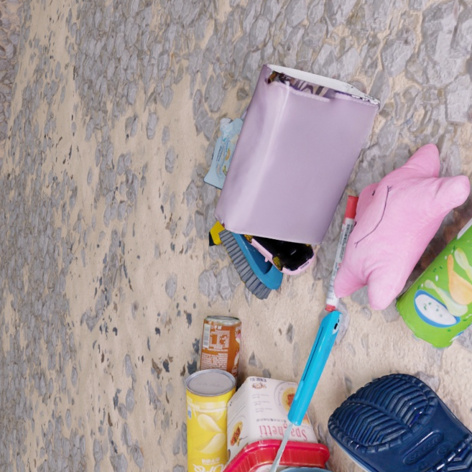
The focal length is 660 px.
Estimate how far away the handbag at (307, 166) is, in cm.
80.0
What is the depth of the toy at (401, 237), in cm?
69.7
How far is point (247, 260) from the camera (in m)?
0.909
